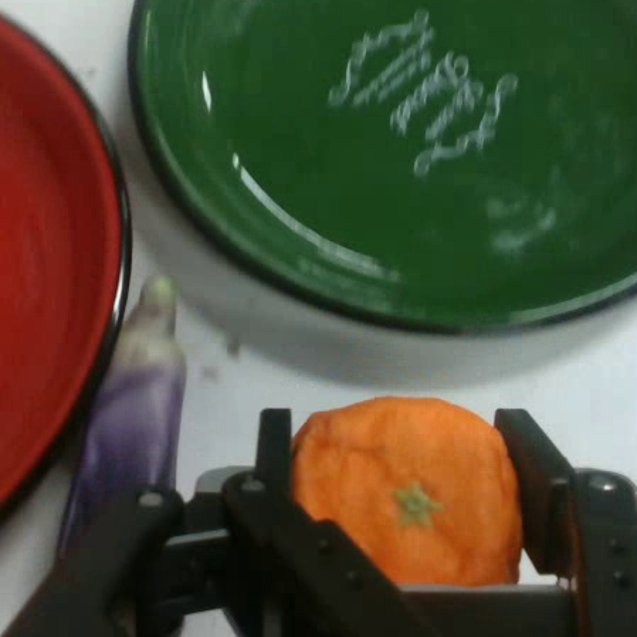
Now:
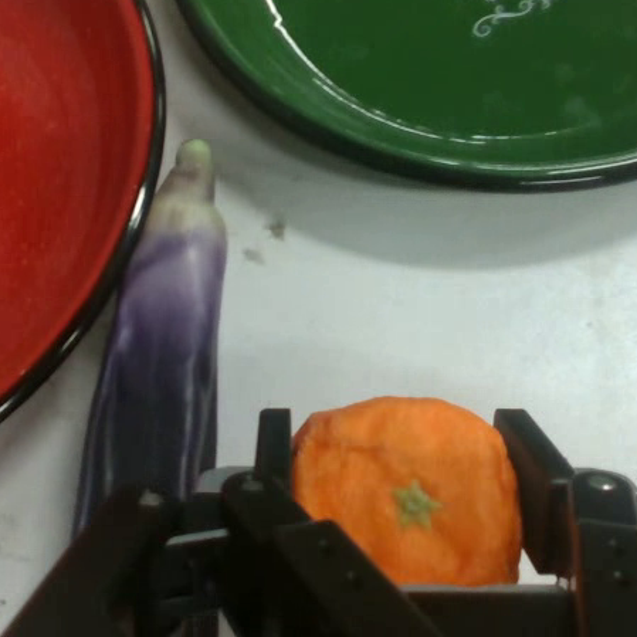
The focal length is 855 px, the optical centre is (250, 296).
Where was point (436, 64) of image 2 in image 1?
[380, 196]
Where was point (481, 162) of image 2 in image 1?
[412, 309]
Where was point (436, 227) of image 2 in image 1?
[376, 351]
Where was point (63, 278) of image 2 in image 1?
[36, 395]
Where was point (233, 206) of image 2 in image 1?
[192, 326]
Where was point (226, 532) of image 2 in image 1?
on the gripper
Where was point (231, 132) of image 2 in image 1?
[194, 255]
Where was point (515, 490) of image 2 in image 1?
moved
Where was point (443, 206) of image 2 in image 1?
[383, 331]
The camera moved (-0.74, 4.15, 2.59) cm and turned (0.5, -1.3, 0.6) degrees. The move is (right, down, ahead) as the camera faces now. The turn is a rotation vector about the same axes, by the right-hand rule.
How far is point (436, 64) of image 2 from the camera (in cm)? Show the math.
Match in image 1: (380, 196)
Lens distortion: small
Without the rotation = (380, 196) rotated by (-0.5, 1.3, -0.6) degrees = (399, 202)
Parallax in y = 202 − 64 = 138 px
Pixels from centre = 202 − 296 = -94 px
Depth = (focal length × move down − pixels from centre × move ahead) / parallax = (855 × 4.15 − (-94) × 2.59) / 138 = (3548.25 − (-243.46)) / 138 = 3791.71 / 138 = 27.5 cm
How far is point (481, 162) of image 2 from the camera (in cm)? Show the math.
Match in image 1: (412, 309)
Lens distortion: small
Without the rotation = (412, 309) rotated by (-0.5, 1.3, -0.6) degrees = (432, 315)
Parallax in y = 315 − 162 = 153 px
Pixels from centre = 315 − 296 = 19 px
Depth = (focal length × move down − pixels from centre × move ahead) / parallax = (855 × 4.15 − 19 × 2.59) / 153 = (3548.25 − 49.21) / 153 = 3499.04 / 153 = 22.9 cm
